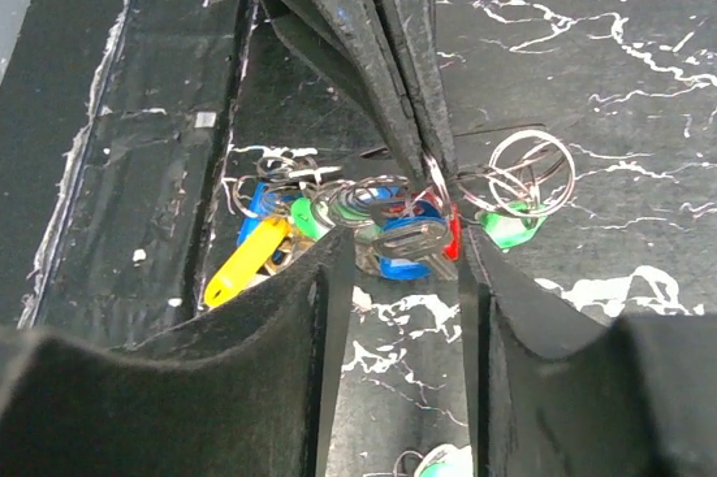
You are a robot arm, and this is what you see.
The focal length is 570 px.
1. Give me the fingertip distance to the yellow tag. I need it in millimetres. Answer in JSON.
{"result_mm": 122}
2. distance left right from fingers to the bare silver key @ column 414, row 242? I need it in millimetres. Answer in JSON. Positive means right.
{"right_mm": 2}
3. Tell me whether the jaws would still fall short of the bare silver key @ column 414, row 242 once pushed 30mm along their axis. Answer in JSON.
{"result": false}
